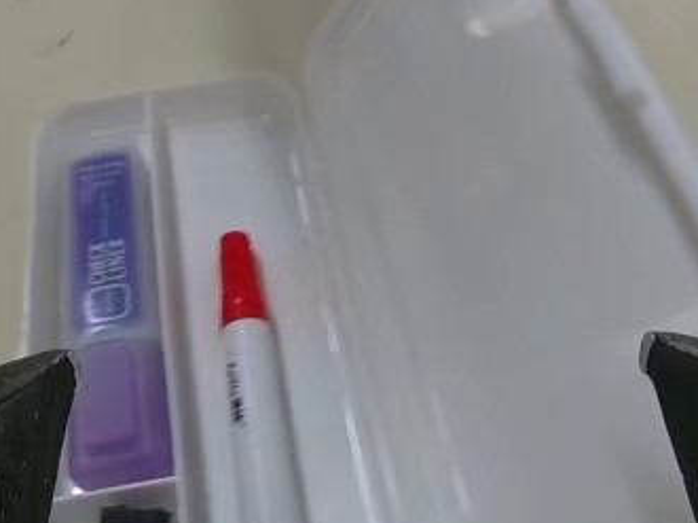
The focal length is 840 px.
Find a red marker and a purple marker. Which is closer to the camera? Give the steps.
Red marker: pixel (256, 498), depth: about 20.0 cm
Purple marker: pixel (108, 327), depth: about 22.2 cm
Comparison: 20.0 < 22.2
Answer: red marker
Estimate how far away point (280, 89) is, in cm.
28.2
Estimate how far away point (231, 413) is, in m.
0.213
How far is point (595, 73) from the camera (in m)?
0.163
